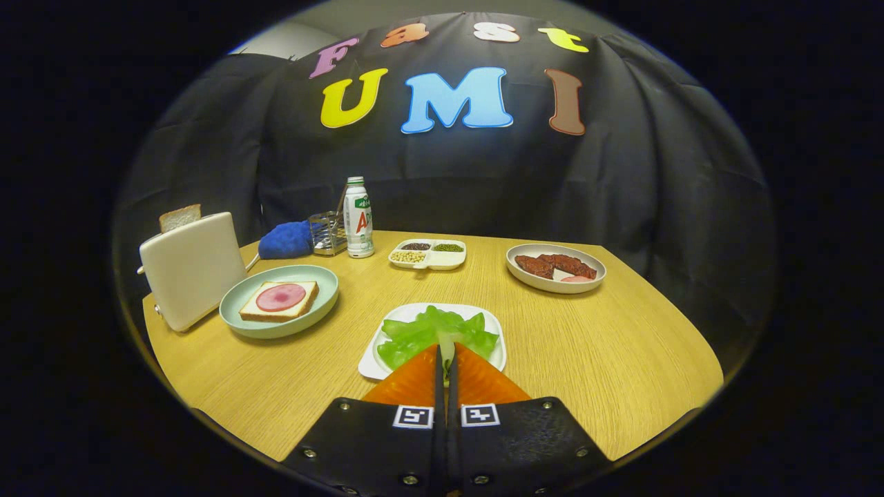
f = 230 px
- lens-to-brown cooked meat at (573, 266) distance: 413 mm
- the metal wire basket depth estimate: 508 mm
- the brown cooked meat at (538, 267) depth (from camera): 405 mm
